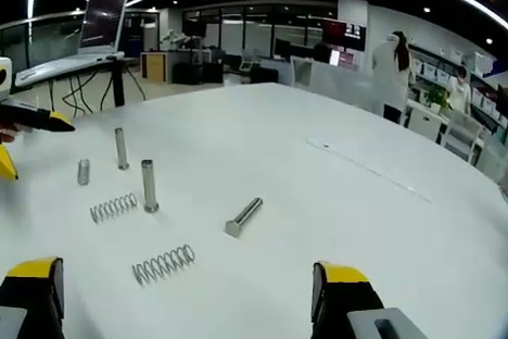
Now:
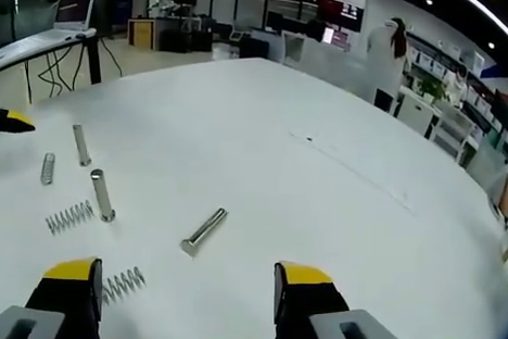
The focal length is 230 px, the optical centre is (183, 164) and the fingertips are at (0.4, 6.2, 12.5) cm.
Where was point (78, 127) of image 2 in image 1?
[120, 131]
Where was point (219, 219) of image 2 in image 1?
[256, 206]
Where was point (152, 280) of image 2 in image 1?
[200, 259]
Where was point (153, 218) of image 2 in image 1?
[195, 208]
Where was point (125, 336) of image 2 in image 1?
[170, 313]
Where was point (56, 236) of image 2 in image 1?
[99, 224]
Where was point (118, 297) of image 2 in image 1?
[168, 274]
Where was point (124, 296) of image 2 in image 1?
[173, 273]
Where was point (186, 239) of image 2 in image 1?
[230, 221]
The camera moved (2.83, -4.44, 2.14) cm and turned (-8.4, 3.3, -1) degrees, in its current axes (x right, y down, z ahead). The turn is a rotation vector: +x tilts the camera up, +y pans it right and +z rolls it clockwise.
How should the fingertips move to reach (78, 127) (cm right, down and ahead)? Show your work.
Same point in image 1: (120, 131)
Lens distortion: small
Corrected for the turn = (120, 131) rotated by (8.4, -3.3, 1) degrees = (104, 93)
Shift in y = 93 − 127 = -34 px
Pixels from centre = 93 − 164 = -71 px
Depth = (focal length × move down − pixels from centre × move ahead) / shift = (230 × (-4.44) − (-71) × 2.14) / (-34) = (-1021.2 − (-151.94)) / (-34) = -869.26 / (-34) = 25.6 cm
Right of the camera ≈ -12.7 cm
Down from the camera ≈ -4.5 cm
From the fingertips = (right, down, depth) − fingertips = (-12.7, -4.5, 25.6) − (0.4, 6.2, 12.5) = (-13.1, -10.7, 13.1) cm
Between the fingers? no
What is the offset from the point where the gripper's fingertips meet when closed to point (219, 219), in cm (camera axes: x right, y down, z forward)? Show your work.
Same point in image 1: (256, 206)
Lens distortion: small
Corrected for the turn = (256, 206) rotated by (8.4, -3.3, 1) degrees = (240, 173)
Shift in y = 173 − 219 = -46 px
Pixels from centre = 173 − 164 = 9 px
Depth = (focal length × move down − pixels from centre × move ahead) / shift = (230 × (-4.44) − 9 × 2.14) / (-46) = (-1021.2 − 19.26) / (-46) = -1040.46 / (-46) = 22.6 cm
Right of the camera ≈ 3.6 cm
Down from the camera ≈ 5.6 cm
From the fingertips = (right, down, depth) − fingertips = (3.6, 5.6, 22.6) − (0.4, 6.2, 12.5) = (3.2, -0.6, 10.1) cm
Between the fingers? no
